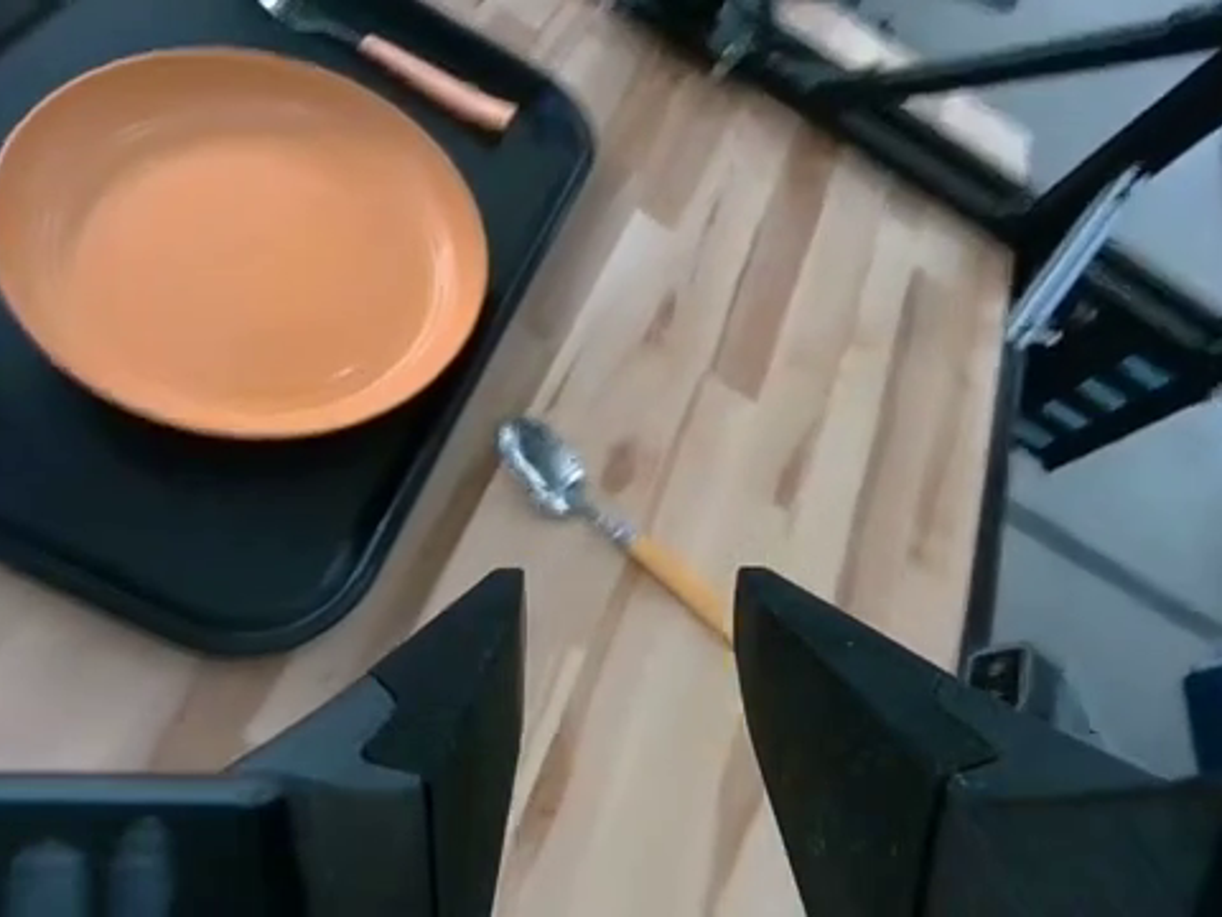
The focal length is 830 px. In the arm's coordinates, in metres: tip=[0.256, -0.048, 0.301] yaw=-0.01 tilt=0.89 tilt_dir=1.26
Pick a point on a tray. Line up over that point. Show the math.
Tray: at (217, 536)
Spot straight below the gripper: (348, 818)
Gap right in the picture ≈ -0.078 m
Gap up in the picture ≈ 0.126 m
Picture right, in the arm's axes = (cos(yaw), sin(yaw)) = (cos(-0.01), sin(-0.01)) = (1.000, -0.010)
Picture up, in the arm's axes = (-sin(yaw), cos(yaw)) = (0.010, 1.000)
Move = gap right × picture right + gap up × picture up = -0.078 × (1.000, -0.010) + 0.126 × (0.010, 1.000) = (-0.077, 0.127) m
New position = tip + move = (0.256, -0.048) + (-0.077, 0.127) = (0.179, 0.079) m
Distance to move = √((-0.077)² + 0.127²) = 0.149 m
Lined up before the move (within 0.02 m)? 0.149 ≥ 0.02, so no
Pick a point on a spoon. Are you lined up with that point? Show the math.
Spoon: at (540, 459)
Spot straight below the gripper: (348, 818)
Gap right in the picture ≈ 0.087 m
Gap up in the picture ≈ 0.196 m
Picture right, in the arm's axes = (cos(yaw), sin(yaw)) = (cos(-0.01), sin(-0.01)) = (1.000, -0.010)
Picture up, in the arm's axes = (-sin(yaw), cos(yaw)) = (0.010, 1.000)
Move = gap right × picture right + gap up × picture up = 0.087 × (1.000, -0.010) + 0.196 × (0.010, 1.000) = (0.089, 0.195) m
New position = tip + move = (0.256, -0.048) + (0.089, 0.195) = (0.345, 0.147) m
Distance to move = √(0.089² + 0.195²) = 0.214 m
Lined up (within 0.02 m)? 0.214 ≥ 0.02, so no
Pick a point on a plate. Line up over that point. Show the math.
Plate: at (235, 238)
Spot straight below the gripper: (348, 818)
Gap right in the picture ≈ -0.101 m
Gap up in the picture ≈ 0.302 m
Picture right, in the arm's axes = (cos(yaw), sin(yaw)) = (cos(-0.01), sin(-0.01)) = (1.000, -0.010)
Picture up, in the arm's axes = (-sin(yaw), cos(yaw)) = (0.010, 1.000)
Move = gap right × picture right + gap up × picture up = -0.101 × (1.000, -0.010) + 0.302 × (0.010, 1.000) = (-0.098, 0.303) m
New position = tip + move = (0.256, -0.048) + (-0.098, 0.303) = (0.158, 0.255) m
Distance to move = √((-0.098)² + 0.303²) = 0.318 m
Lined up before the move (within 0.02 m)? 0.318 ≥ 0.02, so no
